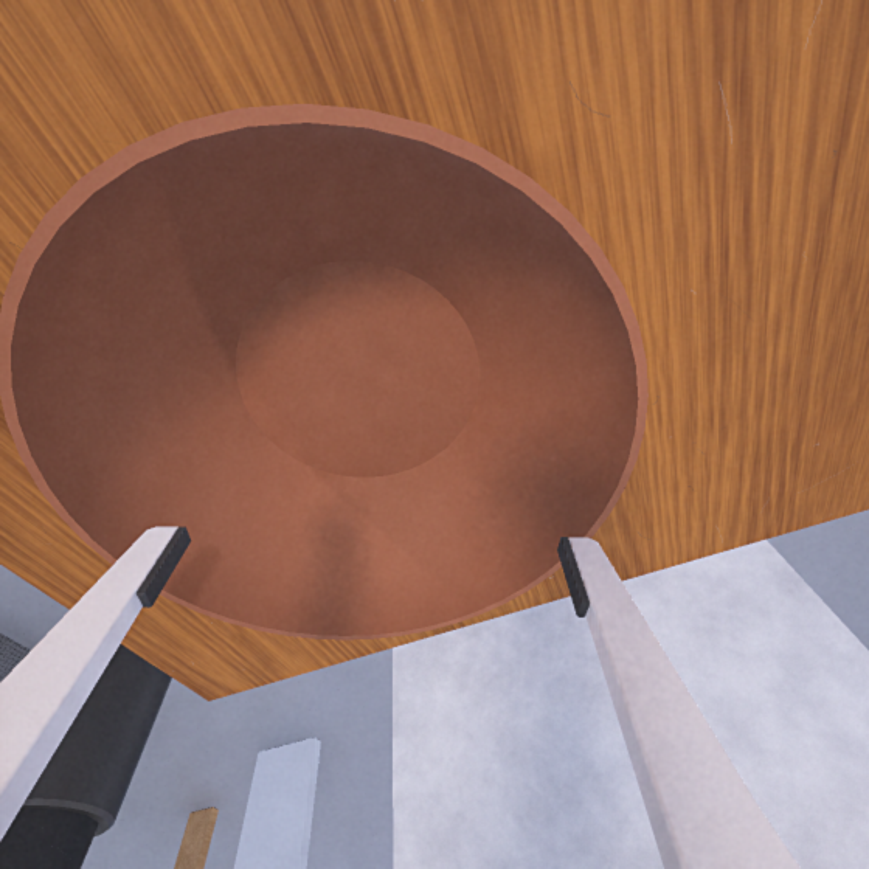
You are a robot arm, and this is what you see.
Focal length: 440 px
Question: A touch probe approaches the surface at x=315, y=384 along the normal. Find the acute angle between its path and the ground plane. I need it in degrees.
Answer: 90

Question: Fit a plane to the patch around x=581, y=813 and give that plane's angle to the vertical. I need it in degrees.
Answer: 0

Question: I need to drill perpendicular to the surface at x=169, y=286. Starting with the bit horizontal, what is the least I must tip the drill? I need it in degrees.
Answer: 40

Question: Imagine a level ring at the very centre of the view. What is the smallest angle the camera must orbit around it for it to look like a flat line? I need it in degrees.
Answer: 55

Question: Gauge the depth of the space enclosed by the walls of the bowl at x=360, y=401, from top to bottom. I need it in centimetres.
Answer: 5.2

